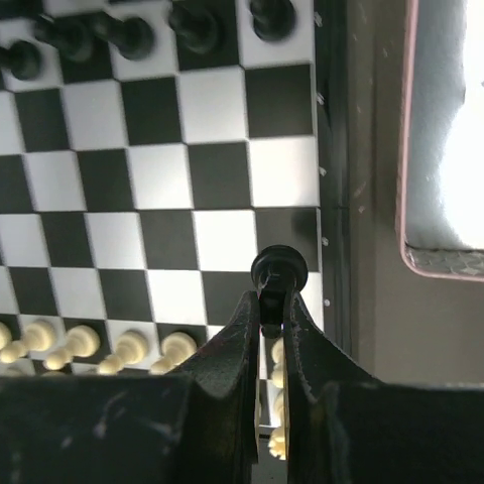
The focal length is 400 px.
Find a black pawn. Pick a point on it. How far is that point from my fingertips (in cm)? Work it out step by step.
Where the fingertips would meet: pixel (275, 299), depth: about 14.9 cm
Black pawn: pixel (275, 15), depth: about 18.1 cm
Forward = object depth - fingertip depth = 18.1 - 14.9 = 3.2 cm
Right of the fingertips: about -0.1 cm
Down from the fingertips: about -12.6 cm
Total distance = sqrt(forward^2 + right^2 + down^2) = sqrt(3.2^2 + (-0.1)^2 + (-12.6)^2) = 13.0 cm
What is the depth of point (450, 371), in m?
0.237
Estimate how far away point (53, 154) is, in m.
0.233
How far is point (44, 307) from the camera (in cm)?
26.6
